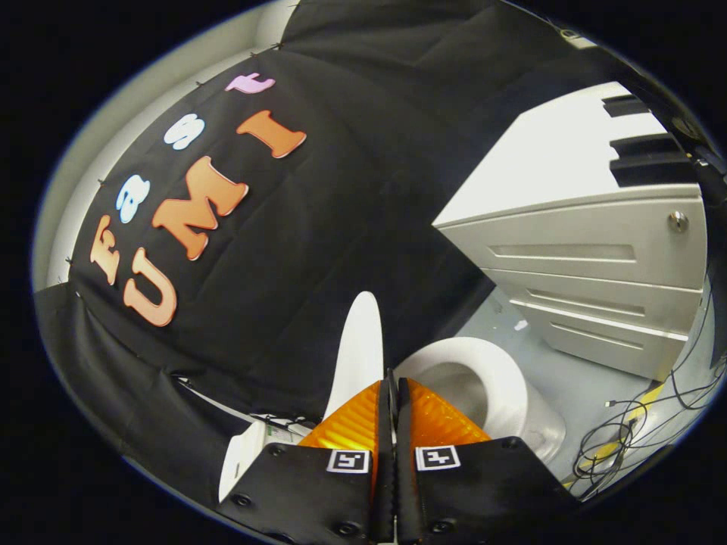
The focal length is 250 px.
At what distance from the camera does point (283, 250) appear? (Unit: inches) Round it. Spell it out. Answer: Thirty-six inches.
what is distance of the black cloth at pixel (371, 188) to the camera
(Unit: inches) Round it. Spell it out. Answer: Thirty-seven inches.
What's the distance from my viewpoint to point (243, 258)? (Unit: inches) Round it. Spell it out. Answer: Thirty-five inches.
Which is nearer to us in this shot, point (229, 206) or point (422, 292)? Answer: Point (229, 206).
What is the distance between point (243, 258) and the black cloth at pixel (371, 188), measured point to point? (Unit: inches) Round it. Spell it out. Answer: Twenty-three inches.
